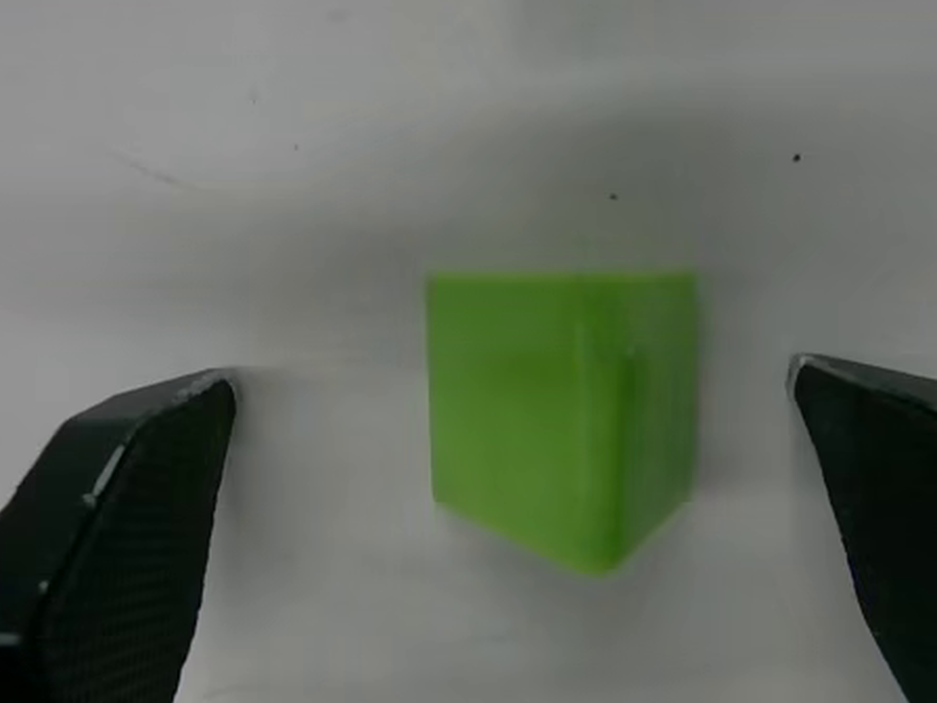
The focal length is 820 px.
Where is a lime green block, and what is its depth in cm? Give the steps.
Position in the image: (559, 375)
Edges: (562, 276), (564, 564)
Span in the image = sqrt((564 - 562)^2 + (564 - 276)^2) = 288 px
True span: about 3.0 cm
Depth = focal length * true span / span in the image = 820 * 3.0 / 288 = 8.5 cm
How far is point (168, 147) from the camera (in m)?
0.098
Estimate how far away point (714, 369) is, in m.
0.097
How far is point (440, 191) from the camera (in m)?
0.097
